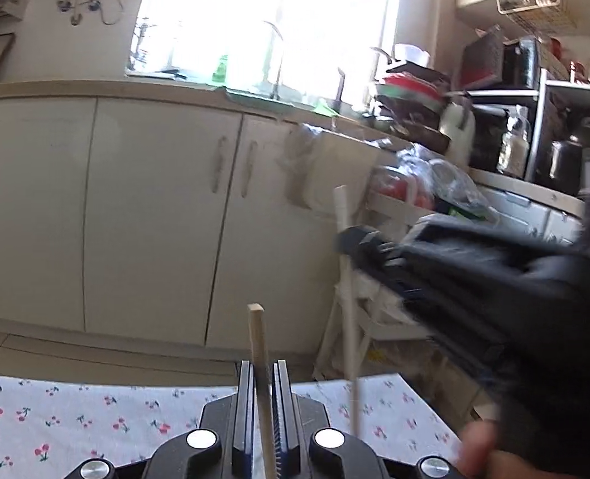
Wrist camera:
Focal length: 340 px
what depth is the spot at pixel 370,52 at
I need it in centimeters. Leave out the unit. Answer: 146.9
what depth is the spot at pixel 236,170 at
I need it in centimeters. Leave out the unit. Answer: 84.7
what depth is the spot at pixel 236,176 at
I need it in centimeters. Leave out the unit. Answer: 85.1
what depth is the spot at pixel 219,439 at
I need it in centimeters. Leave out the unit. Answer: 7.3
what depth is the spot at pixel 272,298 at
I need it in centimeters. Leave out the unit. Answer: 96.4
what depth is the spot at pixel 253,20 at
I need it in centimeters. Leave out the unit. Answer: 129.1
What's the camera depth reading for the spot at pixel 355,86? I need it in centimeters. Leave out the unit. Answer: 148.6
